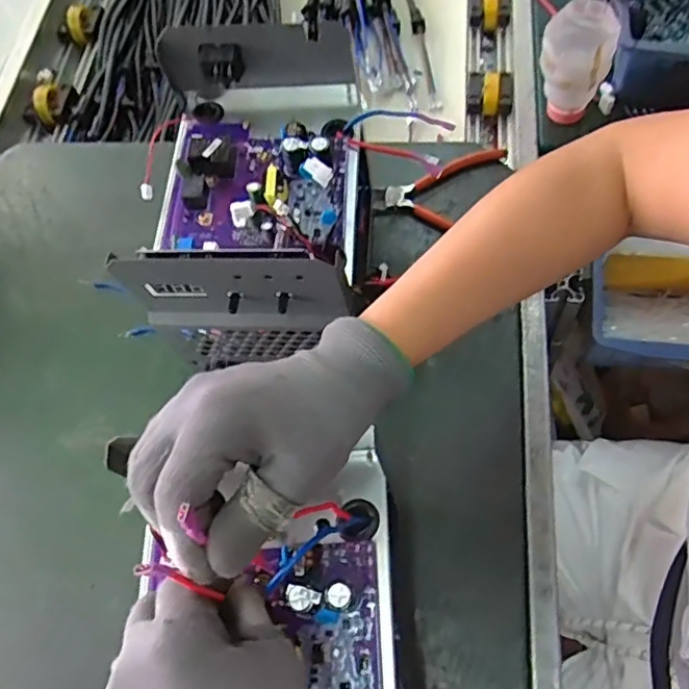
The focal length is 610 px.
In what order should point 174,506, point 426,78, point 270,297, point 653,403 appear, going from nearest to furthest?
point 174,506, point 270,297, point 426,78, point 653,403

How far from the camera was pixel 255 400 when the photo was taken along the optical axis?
27.3cm

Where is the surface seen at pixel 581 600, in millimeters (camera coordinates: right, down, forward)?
(233, 252, 586)

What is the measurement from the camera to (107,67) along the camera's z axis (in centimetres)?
80.6

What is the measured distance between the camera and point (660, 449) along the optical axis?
0.612 m

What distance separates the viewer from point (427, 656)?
45.7 centimetres

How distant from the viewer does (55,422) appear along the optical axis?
0.574 meters

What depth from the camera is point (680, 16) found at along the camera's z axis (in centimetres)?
63.4

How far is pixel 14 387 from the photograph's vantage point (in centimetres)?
59.2

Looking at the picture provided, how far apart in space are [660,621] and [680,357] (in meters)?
0.240

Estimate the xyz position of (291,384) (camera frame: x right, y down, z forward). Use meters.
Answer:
(-0.024, 0.019, 0.284)

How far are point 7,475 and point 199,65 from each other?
0.387m

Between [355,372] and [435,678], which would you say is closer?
[355,372]

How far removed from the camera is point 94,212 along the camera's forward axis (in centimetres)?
67.0

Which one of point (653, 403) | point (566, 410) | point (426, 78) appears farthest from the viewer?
point (653, 403)

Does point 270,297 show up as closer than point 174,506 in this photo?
No

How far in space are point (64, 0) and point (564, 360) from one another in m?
0.857

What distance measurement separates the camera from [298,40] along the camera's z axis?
46.5 cm

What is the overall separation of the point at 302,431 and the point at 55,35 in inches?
31.78

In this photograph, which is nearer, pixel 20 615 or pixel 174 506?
pixel 174 506

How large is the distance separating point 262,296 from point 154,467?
168 millimetres

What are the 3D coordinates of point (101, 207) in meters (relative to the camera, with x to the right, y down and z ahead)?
(-0.256, -0.145, 0.672)

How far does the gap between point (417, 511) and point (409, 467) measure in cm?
3.5
